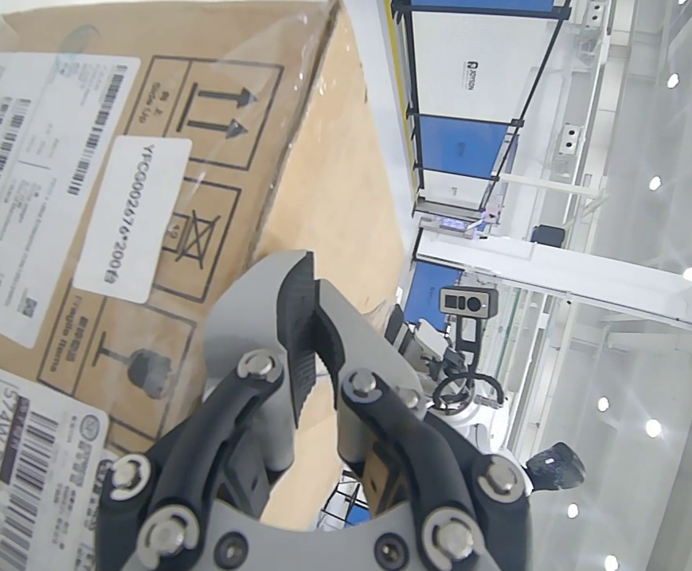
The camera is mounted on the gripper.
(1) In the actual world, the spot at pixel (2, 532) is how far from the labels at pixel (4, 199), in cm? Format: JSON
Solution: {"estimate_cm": 10.5}
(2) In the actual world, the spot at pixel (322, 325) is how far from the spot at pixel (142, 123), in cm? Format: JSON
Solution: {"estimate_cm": 8.5}
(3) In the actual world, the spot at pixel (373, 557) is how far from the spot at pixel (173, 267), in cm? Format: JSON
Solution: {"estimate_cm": 8.2}
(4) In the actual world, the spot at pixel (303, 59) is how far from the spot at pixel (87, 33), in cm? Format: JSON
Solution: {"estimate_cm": 8.6}
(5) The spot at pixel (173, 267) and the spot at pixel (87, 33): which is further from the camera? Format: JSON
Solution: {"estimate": "spot at pixel (87, 33)"}
